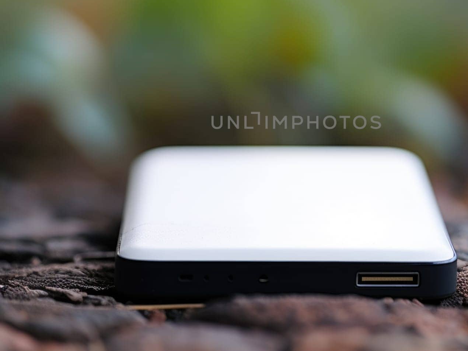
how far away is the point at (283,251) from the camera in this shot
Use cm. The camera is 25.1 centimeters from the point at (283,251).
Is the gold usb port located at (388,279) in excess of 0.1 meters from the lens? Yes
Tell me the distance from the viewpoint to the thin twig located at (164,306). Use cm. About 25.3 centimeters.
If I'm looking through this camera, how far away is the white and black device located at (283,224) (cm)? 26.4 centimeters.
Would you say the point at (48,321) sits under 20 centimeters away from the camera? No
